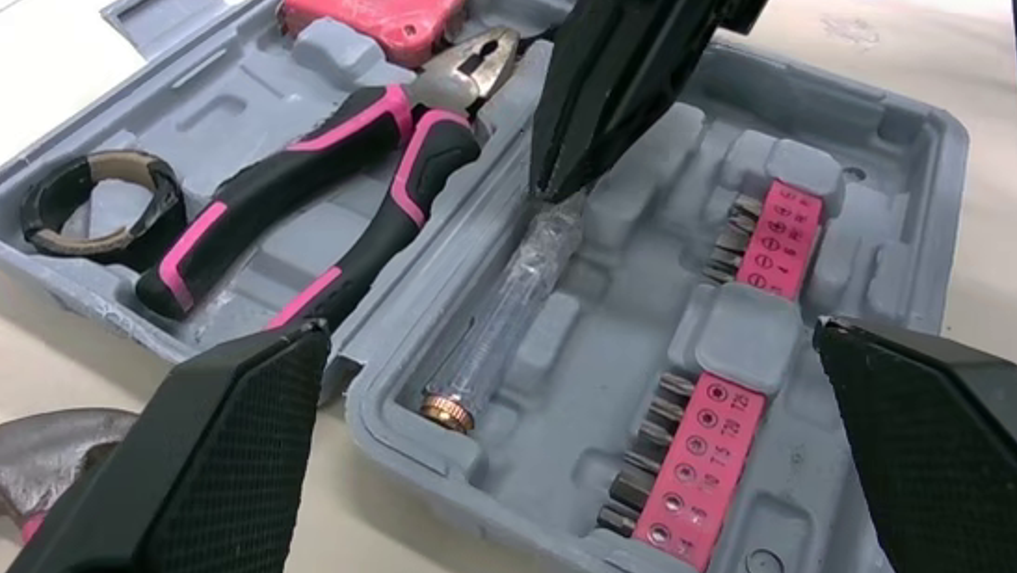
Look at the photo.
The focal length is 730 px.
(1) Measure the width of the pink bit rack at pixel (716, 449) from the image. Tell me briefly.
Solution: It's about 1.6cm across.
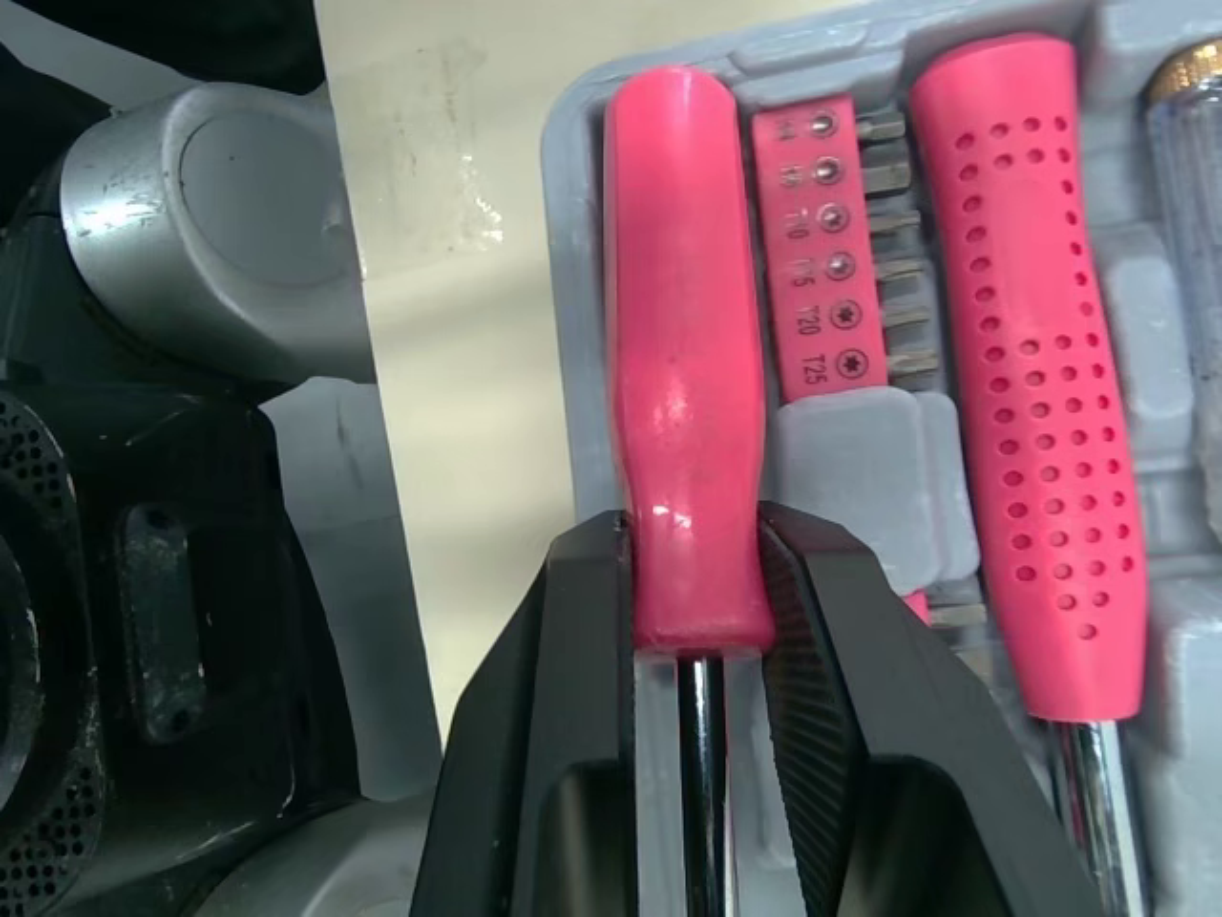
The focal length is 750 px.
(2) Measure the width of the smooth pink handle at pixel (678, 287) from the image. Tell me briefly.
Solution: It's about 2.1cm across.
